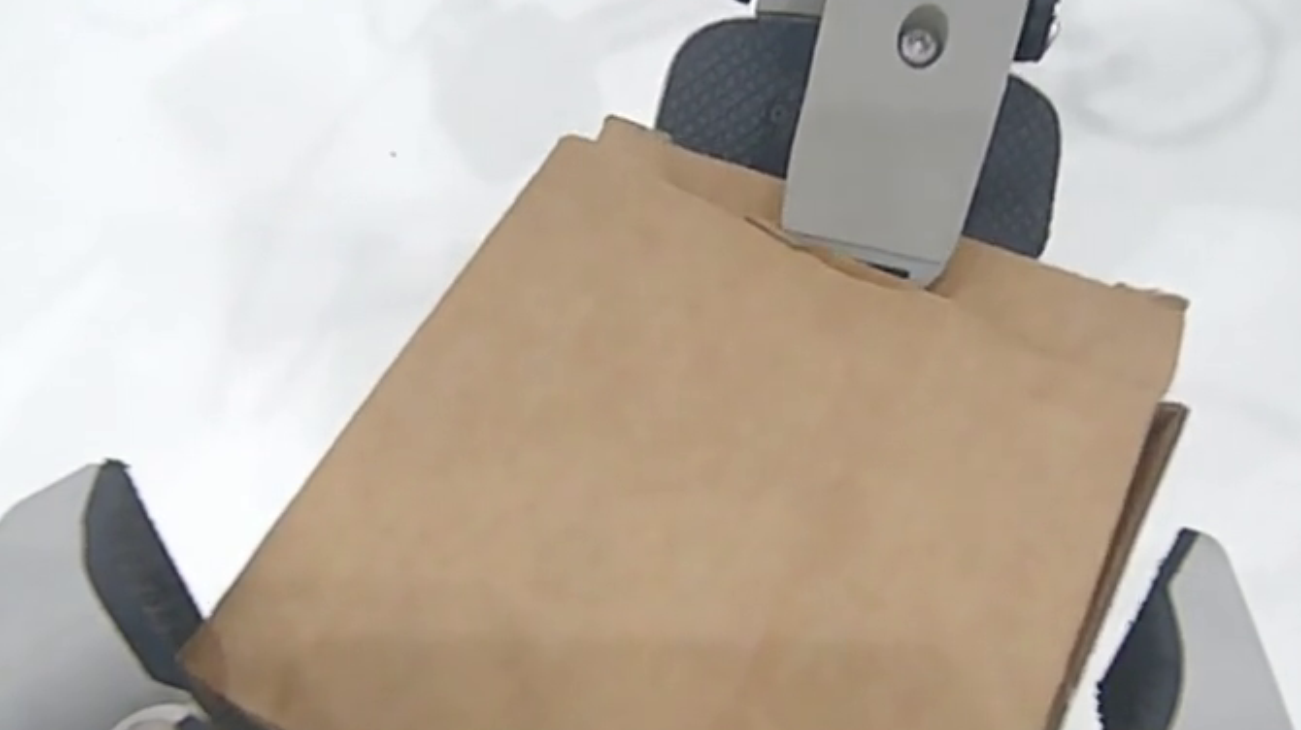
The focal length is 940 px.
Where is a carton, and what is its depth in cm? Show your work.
Position in the image: (721, 604)
Endpoints: (399, 357), (1062, 706)
Size in pixels = sqrt((1062 - 399)^2 + (706 - 357)^2) = 749 px
Real size ≈ 8.2 cm
Depth = focal length * real size / size in pixels = 940 * 8.2 / 749 = 10.3 cm
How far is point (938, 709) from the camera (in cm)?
9.1
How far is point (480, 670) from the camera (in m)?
0.091
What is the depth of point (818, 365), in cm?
10.6
